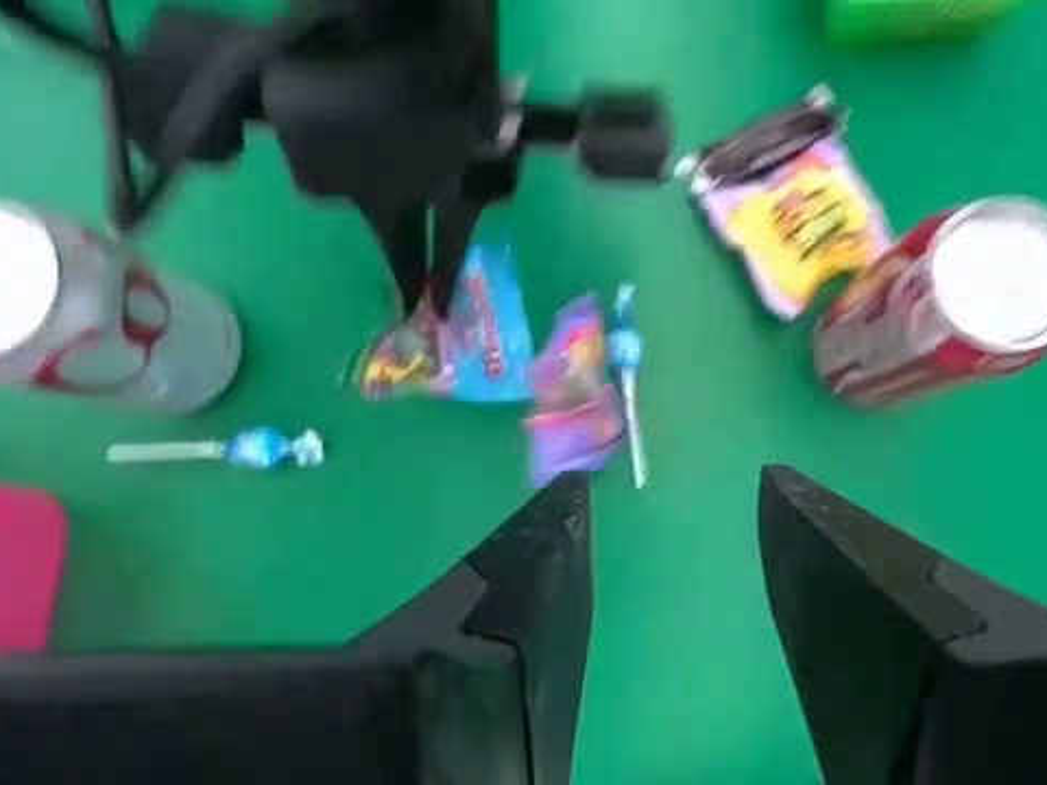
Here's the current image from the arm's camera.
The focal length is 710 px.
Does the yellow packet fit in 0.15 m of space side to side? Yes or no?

Yes.

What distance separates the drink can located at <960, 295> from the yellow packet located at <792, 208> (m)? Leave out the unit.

0.124

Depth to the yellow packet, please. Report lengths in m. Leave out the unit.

0.345

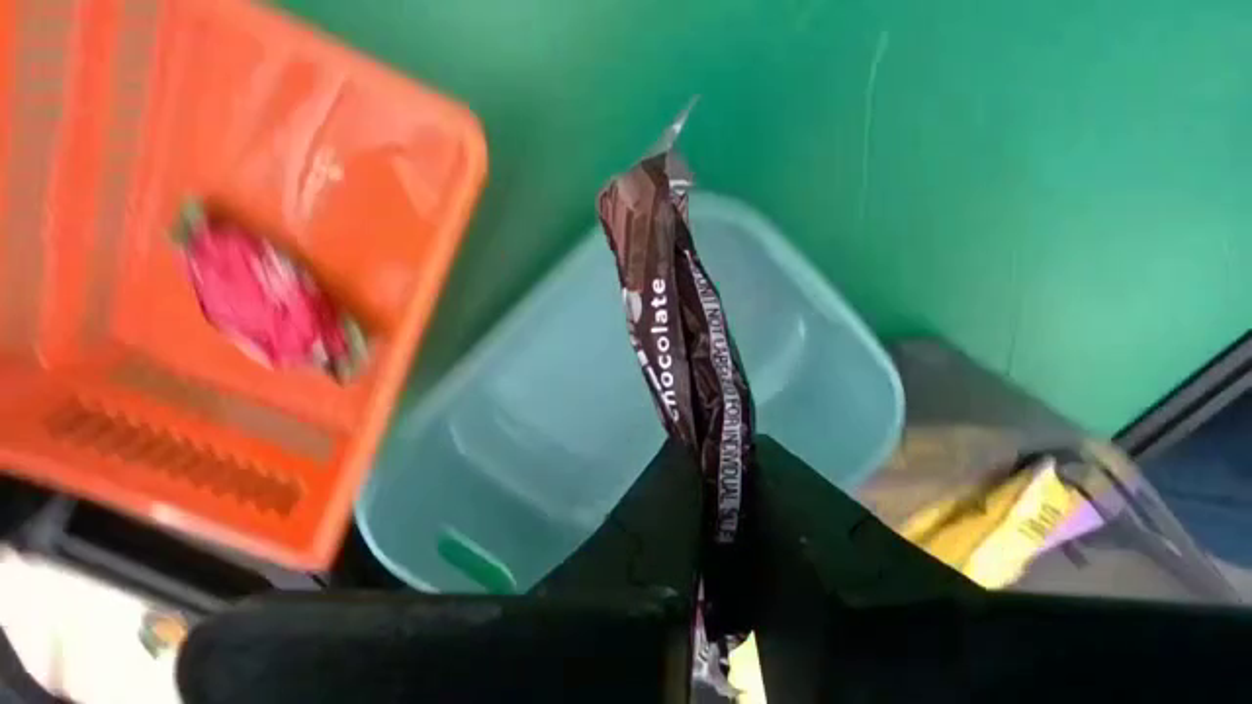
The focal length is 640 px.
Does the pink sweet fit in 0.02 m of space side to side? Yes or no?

No.

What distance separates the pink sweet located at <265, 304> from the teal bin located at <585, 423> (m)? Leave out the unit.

0.118

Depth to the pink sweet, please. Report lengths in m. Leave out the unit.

0.203

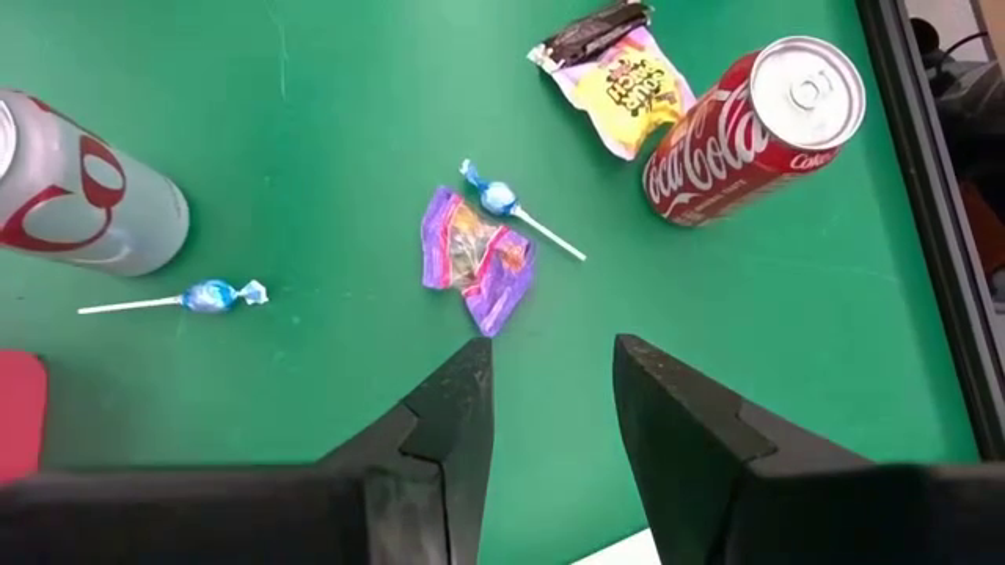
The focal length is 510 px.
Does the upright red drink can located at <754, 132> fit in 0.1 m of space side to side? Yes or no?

Yes.

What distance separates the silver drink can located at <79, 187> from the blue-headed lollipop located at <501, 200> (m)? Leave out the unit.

0.207

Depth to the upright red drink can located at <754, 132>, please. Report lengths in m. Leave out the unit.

0.225

